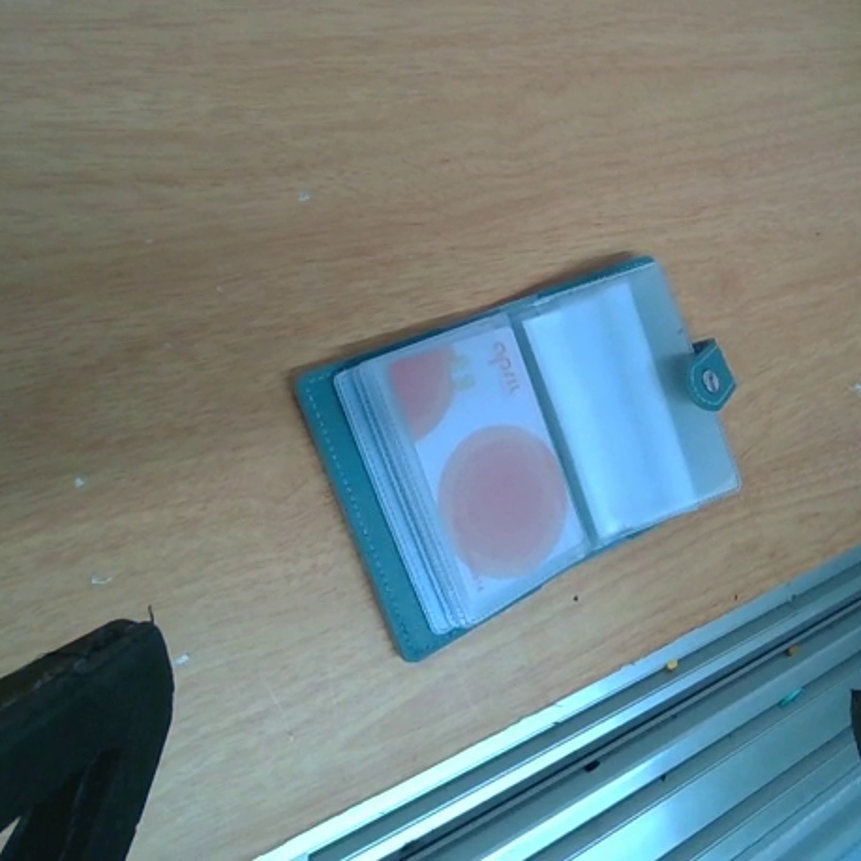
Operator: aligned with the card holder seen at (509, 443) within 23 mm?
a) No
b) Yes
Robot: a)
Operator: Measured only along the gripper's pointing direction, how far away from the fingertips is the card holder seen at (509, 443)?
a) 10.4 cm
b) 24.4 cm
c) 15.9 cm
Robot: c)
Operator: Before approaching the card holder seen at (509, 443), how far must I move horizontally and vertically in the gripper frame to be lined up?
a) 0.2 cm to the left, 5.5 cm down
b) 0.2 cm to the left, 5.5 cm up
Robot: a)
